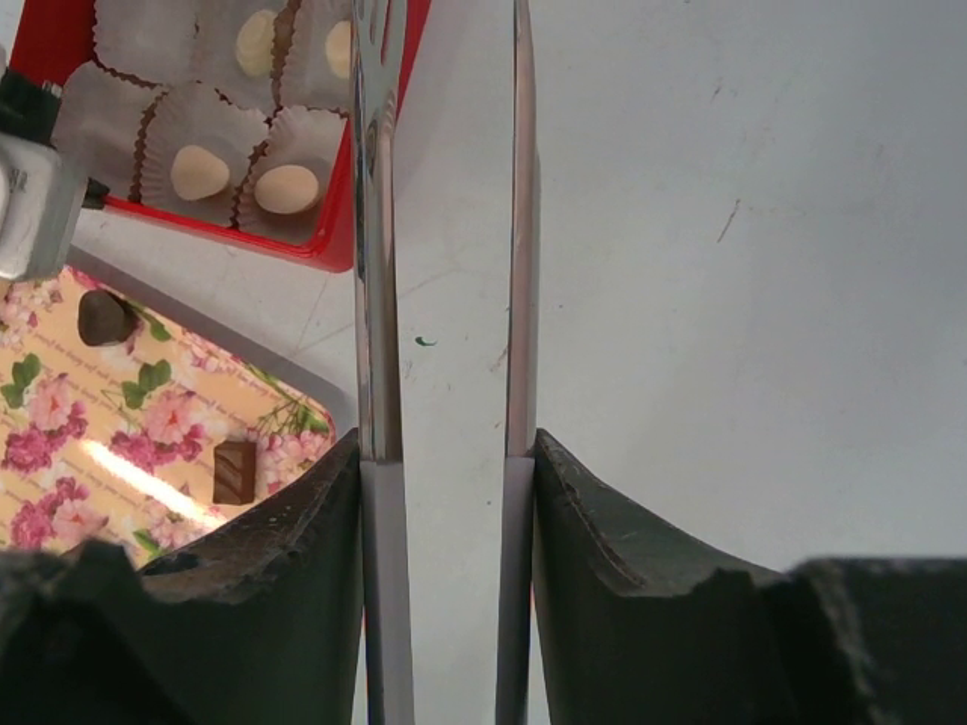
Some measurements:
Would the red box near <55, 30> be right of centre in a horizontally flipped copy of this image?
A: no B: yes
B
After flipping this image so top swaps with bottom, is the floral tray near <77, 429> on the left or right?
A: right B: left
B
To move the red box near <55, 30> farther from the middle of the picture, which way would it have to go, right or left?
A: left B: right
A
